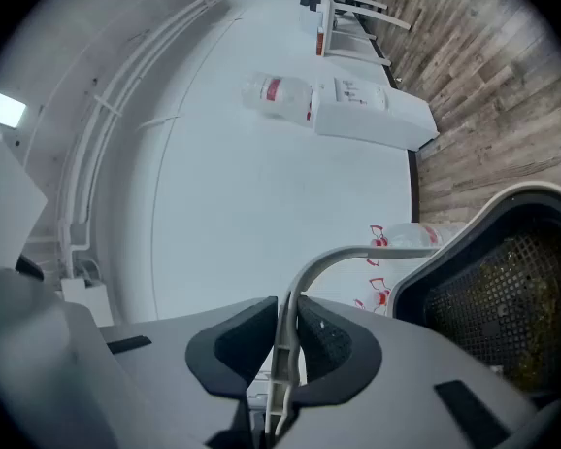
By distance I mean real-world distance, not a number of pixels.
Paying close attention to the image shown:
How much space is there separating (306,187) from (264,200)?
0.279 meters

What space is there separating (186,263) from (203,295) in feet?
0.862

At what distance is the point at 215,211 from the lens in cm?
95.4

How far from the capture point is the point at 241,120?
984 mm

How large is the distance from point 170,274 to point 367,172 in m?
1.633

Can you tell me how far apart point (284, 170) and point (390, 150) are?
31.80 inches

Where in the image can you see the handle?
(356,252)

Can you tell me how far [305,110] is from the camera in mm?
774

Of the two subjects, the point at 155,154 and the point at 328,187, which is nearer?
the point at 328,187

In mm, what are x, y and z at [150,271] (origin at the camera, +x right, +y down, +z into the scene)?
(-1108, 396, 983)

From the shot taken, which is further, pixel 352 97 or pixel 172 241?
pixel 172 241

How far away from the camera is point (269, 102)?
766 millimetres

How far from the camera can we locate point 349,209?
2.876 feet

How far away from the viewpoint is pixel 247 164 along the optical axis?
0.955 m

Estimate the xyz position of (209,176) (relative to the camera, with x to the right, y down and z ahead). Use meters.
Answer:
(-0.515, -0.348, 0.977)

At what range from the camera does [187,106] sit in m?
1.056

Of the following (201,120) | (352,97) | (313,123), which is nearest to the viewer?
(352,97)

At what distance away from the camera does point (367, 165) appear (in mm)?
880

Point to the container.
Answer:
(473, 226)
